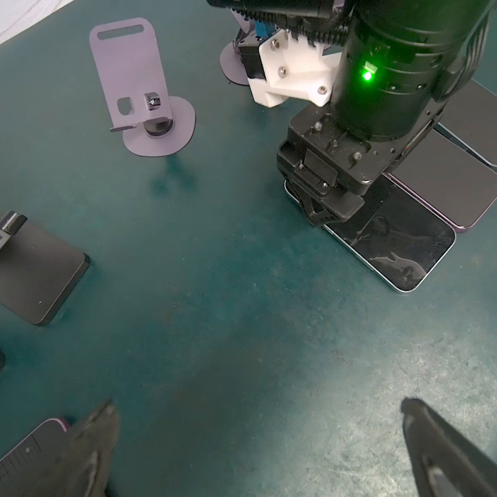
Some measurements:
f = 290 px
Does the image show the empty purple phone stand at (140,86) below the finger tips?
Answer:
no
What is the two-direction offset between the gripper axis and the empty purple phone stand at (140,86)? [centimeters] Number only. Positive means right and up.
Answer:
(-10.5, 9.4)
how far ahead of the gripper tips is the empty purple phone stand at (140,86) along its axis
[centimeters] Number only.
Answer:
24.6
